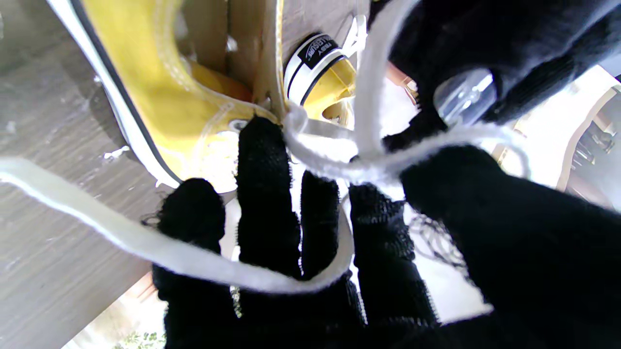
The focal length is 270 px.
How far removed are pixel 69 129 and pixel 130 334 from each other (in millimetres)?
396

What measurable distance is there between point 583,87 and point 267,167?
103.0cm

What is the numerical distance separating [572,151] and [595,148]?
0.248 ft

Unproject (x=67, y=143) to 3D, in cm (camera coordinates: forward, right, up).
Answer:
(13.2, -12.2, 1.8)

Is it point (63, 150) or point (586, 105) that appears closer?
point (63, 150)

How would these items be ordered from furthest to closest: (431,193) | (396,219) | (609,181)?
(609,181) → (396,219) → (431,193)

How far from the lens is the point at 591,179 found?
710 millimetres

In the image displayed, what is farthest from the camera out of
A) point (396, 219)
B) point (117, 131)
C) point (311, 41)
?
point (311, 41)

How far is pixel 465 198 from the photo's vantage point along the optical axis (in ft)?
0.203

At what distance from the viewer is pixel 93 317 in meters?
0.366

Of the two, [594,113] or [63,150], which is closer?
[63,150]

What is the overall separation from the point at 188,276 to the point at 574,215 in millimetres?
94

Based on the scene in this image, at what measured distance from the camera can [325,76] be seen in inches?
8.77

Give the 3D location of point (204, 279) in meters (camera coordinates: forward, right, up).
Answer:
(0.081, -0.032, -0.031)

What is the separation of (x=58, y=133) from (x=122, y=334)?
39.7 cm

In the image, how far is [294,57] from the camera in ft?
0.746

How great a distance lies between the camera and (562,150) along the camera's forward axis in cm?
71.1

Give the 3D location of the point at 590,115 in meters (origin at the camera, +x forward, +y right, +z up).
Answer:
(0.723, 0.787, 0.177)

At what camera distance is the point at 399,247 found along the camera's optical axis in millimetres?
106

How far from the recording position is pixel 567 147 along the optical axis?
717mm

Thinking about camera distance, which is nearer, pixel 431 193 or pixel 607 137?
pixel 431 193

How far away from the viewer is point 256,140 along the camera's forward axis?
9.8 centimetres

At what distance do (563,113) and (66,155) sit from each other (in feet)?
3.370
